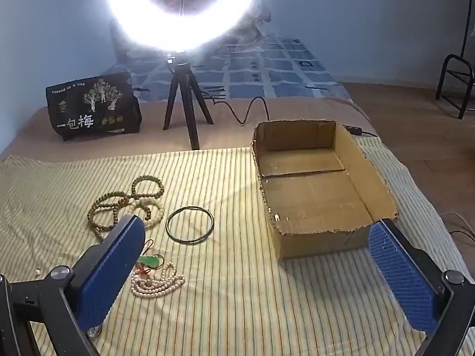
Edge to edge, how wide is the cardboard box at column 324, row 196 (cm)? 19
Not the pixel distance, the real one: how far is the yellow striped cloth at column 253, row 327 from the cardboard box at column 324, row 196 (cm)? 24
How far is the yellow striped cloth at column 253, row 327 from me, looking through this camera (cm)? 25
